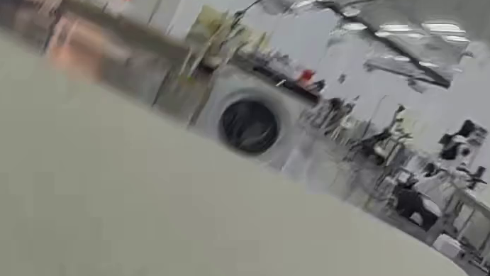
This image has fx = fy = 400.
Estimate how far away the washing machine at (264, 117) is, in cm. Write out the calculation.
True span ~ 60.8 cm
Endpoints: (209, 93), (302, 135)
Apparent span = sqrt((302 - 209)**2 + (135 - 93)**2) = 102 px
Distance from the camera = focal length * true span / apparent span = 400 * 60.8 / 102 = 238.4 cm
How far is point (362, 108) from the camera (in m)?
8.544
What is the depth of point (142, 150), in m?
0.857
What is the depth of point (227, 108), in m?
2.330
